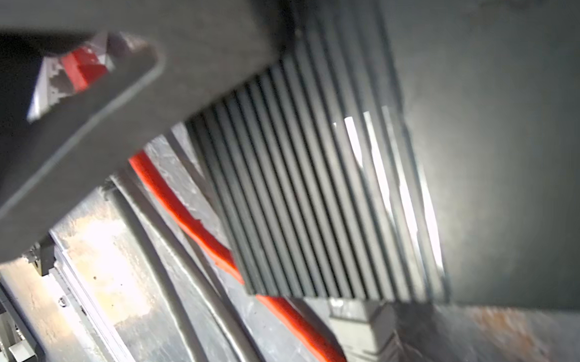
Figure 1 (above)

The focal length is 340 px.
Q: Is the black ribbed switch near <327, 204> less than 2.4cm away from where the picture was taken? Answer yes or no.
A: No
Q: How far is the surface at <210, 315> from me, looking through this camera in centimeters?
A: Approx. 17.1cm
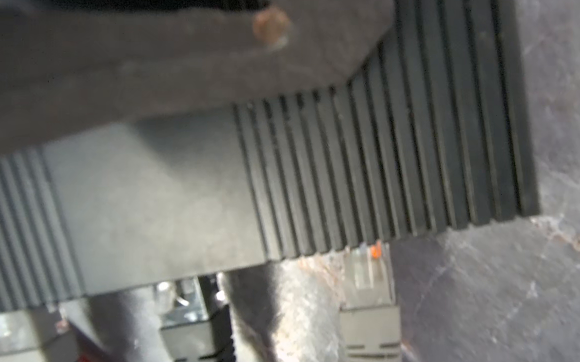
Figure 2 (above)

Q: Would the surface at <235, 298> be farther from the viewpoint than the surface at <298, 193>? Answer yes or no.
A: Yes
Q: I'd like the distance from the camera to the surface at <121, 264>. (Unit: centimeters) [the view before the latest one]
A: Approx. 23.8cm
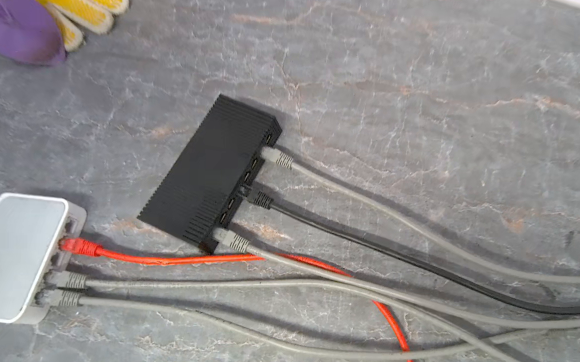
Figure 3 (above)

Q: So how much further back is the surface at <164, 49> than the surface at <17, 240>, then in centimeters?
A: Approx. 9.7cm
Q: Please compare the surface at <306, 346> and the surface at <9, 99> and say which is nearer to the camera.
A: The surface at <306, 346>
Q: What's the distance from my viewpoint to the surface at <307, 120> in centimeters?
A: Approx. 38.1cm
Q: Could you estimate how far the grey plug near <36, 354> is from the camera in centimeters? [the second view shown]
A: Approx. 9.3cm
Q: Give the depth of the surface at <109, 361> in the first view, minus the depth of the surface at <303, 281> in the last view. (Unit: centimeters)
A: 5.3cm
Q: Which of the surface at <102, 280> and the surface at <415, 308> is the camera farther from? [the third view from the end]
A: The surface at <102, 280>
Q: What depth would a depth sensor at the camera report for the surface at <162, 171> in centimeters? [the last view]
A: Approx. 39.2cm
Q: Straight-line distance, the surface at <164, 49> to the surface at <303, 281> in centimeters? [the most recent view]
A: Approx. 32.1cm
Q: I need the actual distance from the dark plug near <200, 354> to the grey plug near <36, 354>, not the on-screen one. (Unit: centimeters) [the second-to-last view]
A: Approx. 3.8cm
